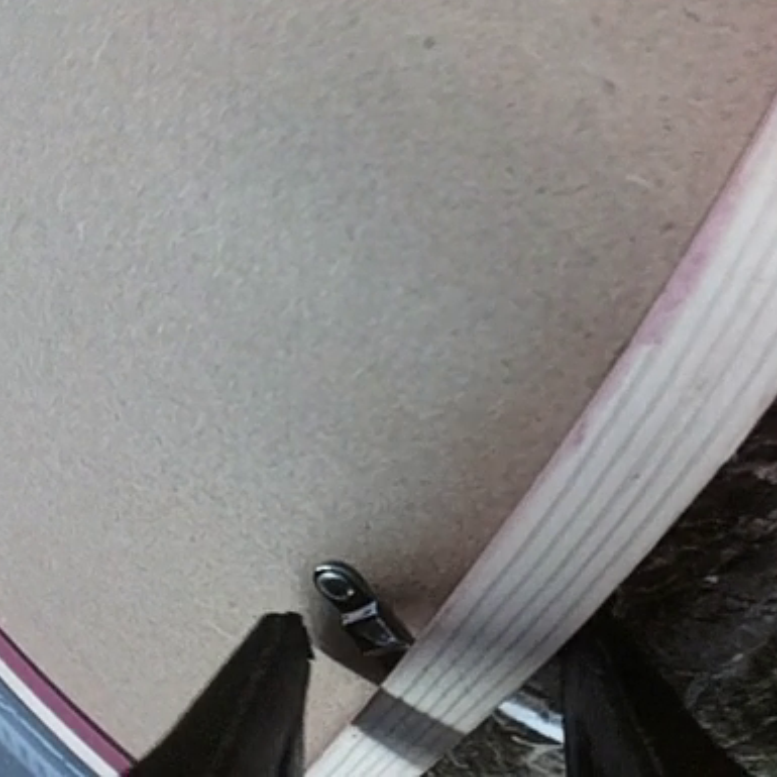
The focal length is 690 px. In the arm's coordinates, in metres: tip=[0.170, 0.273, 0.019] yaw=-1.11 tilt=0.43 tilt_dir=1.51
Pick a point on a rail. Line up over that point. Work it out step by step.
Rail: at (755, 271)
Spot straight below the gripper: (436, 644)
Offset right in the image ≈ 0.036 m
Offset up in the image ≈ 0.061 m
Image right, in the arm's axes = (cos(yaw), sin(yaw)) = (cos(-1.11), sin(-1.11)) = (0.445, -0.896)
Image up, in the arm's axes = (-sin(yaw), cos(yaw)) = (0.896, 0.445)
Move = offset right × image right + offset up × image up = 0.036 × (0.445, -0.896) + 0.061 × (0.896, 0.445) = (0.071, -0.005) m
Goal = tip + move = (0.170, 0.273) + (0.071, -0.005) = (0.241, 0.268) m
Distance to move = √(0.071² + (-0.005)²) = 0.071 m
Already lined up (within 0.02 m)? 0.071 ≥ 0.02, so no
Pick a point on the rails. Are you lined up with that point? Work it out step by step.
Rails: at (354, 602)
Spot straight below the gripper: (436, 644)
Offset right in the image ≈ -0.015 m
Offset up in the image ≈ 0.002 m
Image right, in the arm's axes = (cos(yaw), sin(yaw)) = (cos(-1.11), sin(-1.11)) = (0.445, -0.896)
Image up, in the arm's axes = (-sin(yaw), cos(yaw)) = (0.896, 0.445)
Move = offset right × image right + offset up × image up = -0.015 × (0.445, -0.896) + 0.002 × (0.896, 0.445) = (-0.005, 0.014) m
Goal = tip + move = (0.170, 0.273) + (-0.005, 0.014) = (0.165, 0.287) m
Distance to move = √((-0.005)² + 0.014²) = 0.015 m
Lined up (within 0.02 m)? 0.015 < 0.02, so yes
